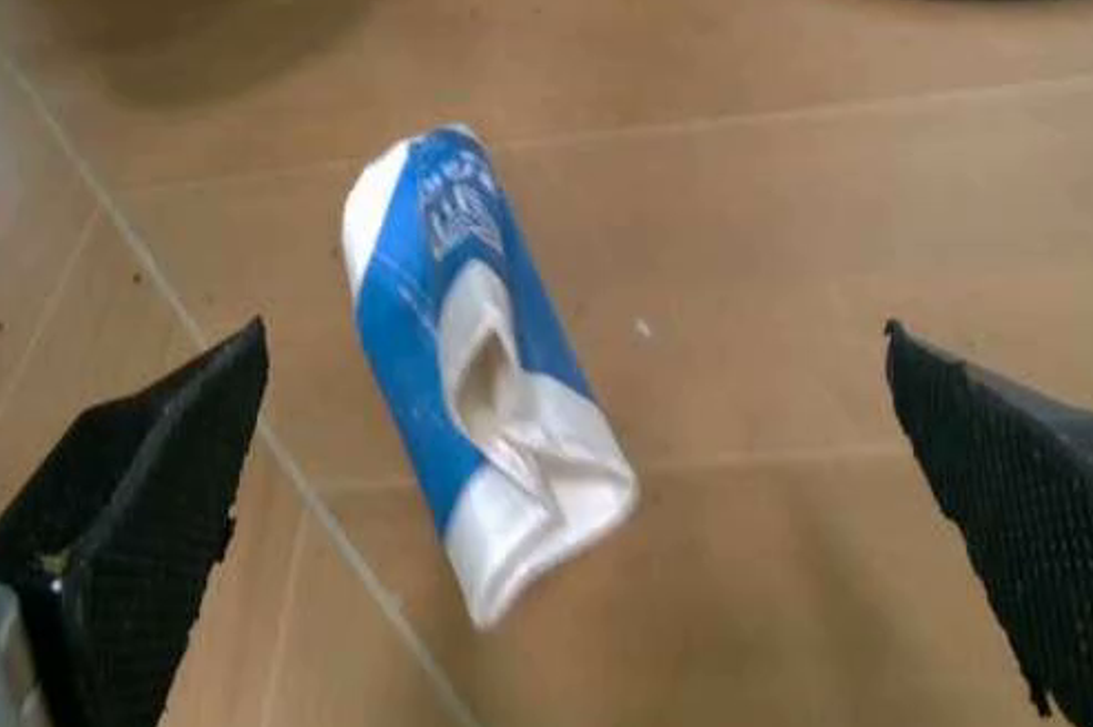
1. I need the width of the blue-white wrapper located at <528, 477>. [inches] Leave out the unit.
2.4
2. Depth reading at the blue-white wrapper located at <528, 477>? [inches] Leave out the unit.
8.3
